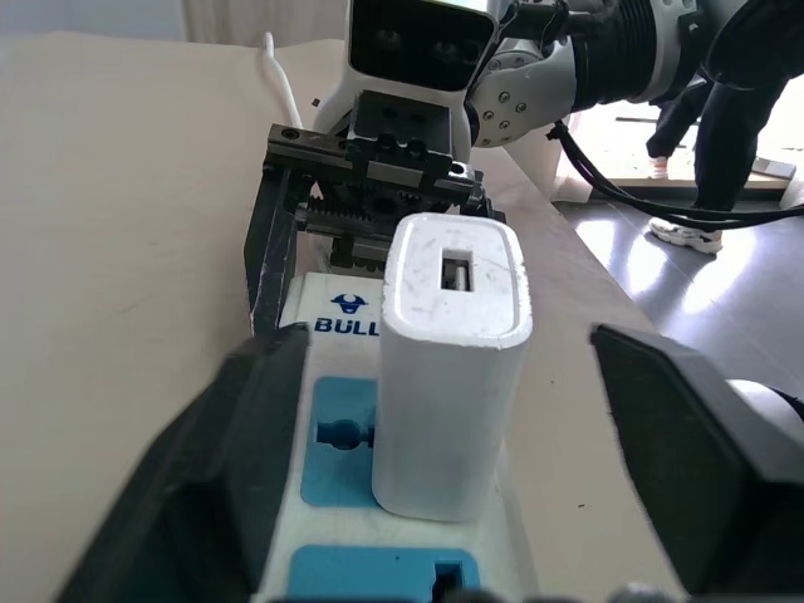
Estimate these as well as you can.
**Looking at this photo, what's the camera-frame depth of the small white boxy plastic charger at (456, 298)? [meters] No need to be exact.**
0.09 meters

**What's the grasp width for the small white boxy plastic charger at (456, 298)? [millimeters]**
25 millimeters

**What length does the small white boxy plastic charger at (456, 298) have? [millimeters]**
66 millimeters

